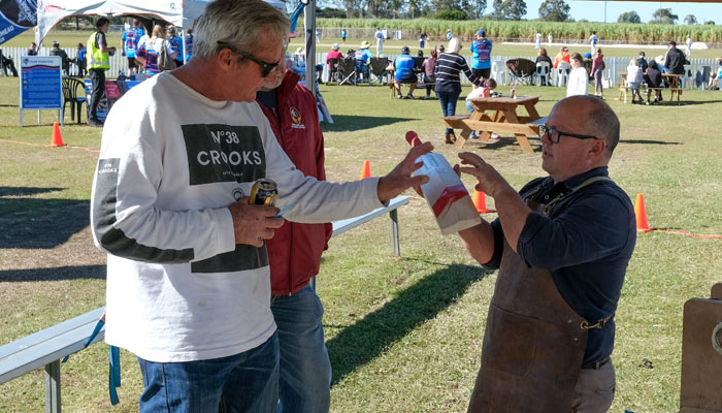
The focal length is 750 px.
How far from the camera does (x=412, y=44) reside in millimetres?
68188

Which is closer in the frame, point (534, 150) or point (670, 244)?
point (670, 244)

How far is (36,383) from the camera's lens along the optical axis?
441 centimetres

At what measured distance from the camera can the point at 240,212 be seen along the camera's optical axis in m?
2.08

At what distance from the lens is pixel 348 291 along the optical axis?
6051 millimetres

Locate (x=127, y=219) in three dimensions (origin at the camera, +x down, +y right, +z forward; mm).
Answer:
(33, -594, 1909)

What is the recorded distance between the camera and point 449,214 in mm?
2574

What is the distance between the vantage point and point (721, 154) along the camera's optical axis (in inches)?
537

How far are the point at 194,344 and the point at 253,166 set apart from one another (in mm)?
558

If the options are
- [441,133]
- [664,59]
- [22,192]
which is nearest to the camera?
[22,192]

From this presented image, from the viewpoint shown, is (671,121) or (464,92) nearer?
(671,121)

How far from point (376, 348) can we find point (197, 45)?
3.18 metres

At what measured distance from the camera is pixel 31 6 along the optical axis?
36.5 feet

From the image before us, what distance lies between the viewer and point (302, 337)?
303 centimetres

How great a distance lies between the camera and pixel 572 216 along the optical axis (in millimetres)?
2475

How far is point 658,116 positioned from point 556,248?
19.5 metres

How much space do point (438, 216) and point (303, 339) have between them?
842 mm

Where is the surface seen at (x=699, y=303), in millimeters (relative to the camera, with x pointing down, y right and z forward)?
(285, 1002, 2219)

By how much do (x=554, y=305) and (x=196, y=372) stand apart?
1185 millimetres

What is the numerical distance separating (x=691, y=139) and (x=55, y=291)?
13.5 meters

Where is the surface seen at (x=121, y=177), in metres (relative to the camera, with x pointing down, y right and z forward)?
(-0.08, -0.61, 1.92)

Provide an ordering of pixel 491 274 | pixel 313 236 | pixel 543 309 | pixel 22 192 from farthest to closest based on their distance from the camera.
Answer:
pixel 22 192
pixel 491 274
pixel 313 236
pixel 543 309
